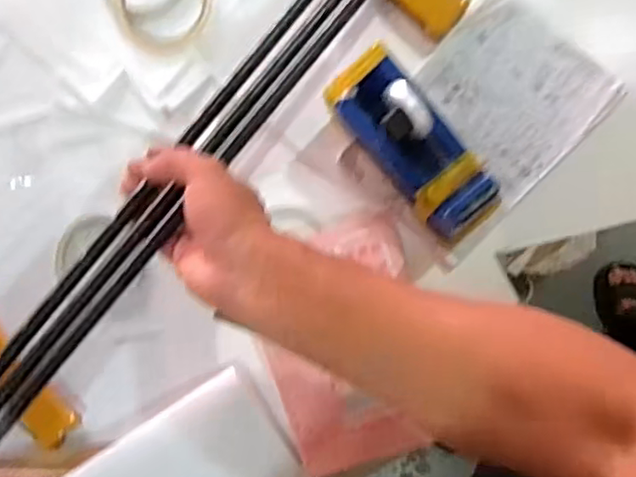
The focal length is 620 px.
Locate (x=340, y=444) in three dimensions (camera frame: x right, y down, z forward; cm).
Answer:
(1.9, 17.9, 52.8)

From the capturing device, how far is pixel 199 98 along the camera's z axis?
587mm

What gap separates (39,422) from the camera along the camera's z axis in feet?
1.856

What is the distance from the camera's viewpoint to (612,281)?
144.8 centimetres

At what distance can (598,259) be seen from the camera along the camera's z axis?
1.462 m

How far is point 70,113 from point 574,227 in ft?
1.578

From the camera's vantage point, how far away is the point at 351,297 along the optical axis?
0.377 metres

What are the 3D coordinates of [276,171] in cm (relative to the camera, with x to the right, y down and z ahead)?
(-3.8, -6.1, 57.6)

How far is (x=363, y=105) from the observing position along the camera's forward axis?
0.493 meters

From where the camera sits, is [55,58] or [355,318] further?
[55,58]

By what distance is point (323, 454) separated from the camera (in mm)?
529

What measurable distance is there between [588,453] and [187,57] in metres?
0.476

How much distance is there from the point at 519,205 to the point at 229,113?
0.817 feet

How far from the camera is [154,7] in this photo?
0.601m

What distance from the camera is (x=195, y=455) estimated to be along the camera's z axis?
0.543 m

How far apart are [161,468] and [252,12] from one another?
426 mm

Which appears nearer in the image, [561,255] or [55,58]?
[55,58]

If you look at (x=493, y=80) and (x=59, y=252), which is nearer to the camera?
(x=493, y=80)

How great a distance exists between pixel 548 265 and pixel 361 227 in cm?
68.1

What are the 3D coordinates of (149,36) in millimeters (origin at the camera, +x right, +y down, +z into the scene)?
(-160, -191, 601)

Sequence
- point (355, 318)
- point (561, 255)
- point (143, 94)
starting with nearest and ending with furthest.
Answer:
point (355, 318), point (143, 94), point (561, 255)

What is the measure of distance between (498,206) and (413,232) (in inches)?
2.84

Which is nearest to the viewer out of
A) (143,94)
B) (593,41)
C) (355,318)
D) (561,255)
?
(355,318)
